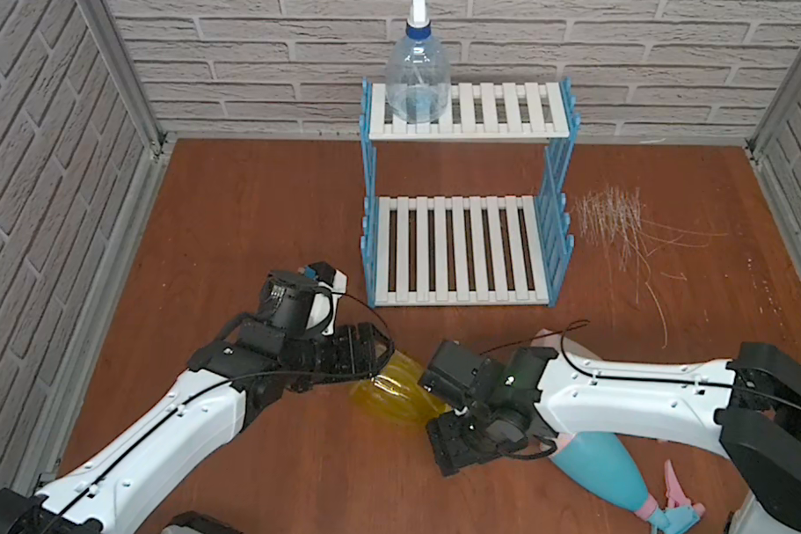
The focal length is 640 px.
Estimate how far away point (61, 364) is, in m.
0.98
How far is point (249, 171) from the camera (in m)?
1.18
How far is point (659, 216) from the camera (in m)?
1.12
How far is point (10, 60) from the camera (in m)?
0.84
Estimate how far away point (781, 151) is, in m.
1.22
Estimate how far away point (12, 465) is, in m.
0.86
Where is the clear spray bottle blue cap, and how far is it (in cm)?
(418, 76), 88.8 cm
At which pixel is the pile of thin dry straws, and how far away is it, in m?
(616, 213), 1.123 m
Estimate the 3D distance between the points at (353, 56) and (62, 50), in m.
0.45
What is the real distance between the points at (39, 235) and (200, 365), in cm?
46.6
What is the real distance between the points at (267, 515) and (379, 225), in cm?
46.6
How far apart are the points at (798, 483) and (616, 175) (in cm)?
78.9
